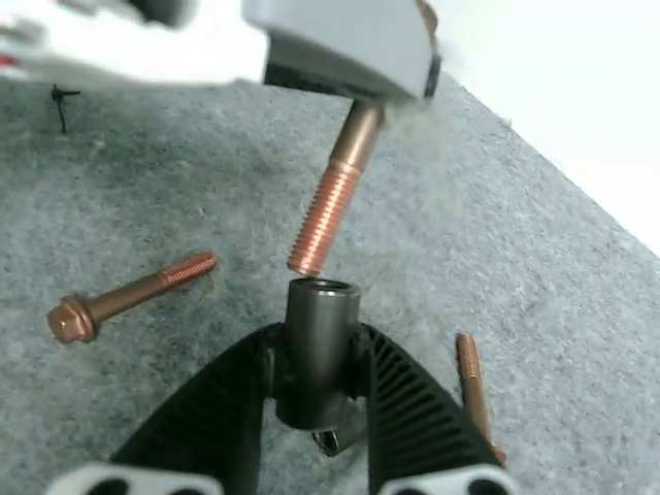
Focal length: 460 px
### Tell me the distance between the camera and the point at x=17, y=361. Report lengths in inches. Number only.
6.7

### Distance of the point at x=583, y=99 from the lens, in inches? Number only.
16.6

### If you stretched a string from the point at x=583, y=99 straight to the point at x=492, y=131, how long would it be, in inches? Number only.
3.2

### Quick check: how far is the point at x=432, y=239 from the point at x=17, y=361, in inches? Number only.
9.0

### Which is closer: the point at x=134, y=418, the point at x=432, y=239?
point at x=134, y=418

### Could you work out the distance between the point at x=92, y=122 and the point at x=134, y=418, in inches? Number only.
6.9

